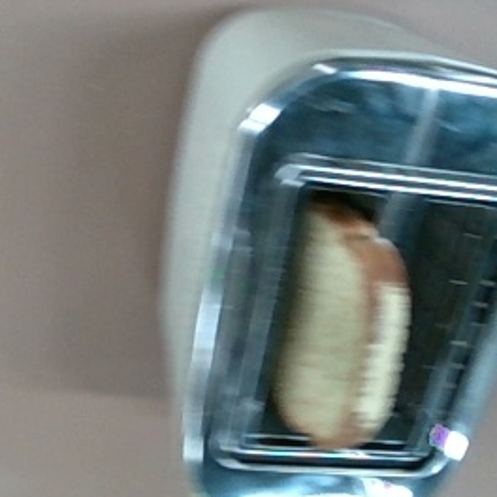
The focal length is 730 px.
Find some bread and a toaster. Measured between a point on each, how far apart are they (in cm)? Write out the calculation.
Bread: pixel (341, 324), depth ≈ 31.4 cm
Toaster: pixel (460, 142), depth ≈ 30.5 cm
Gap across the image ≈ 9.1 cm
Depth gap = 31.4 − 30.5 = 0.9 cm
Straight-line distance = √(gap across the image² + depth gap²) = √(9.1² + 0.9²) = 9.1 cm
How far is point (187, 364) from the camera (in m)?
0.368
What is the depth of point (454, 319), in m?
0.357
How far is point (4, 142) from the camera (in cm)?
47.0
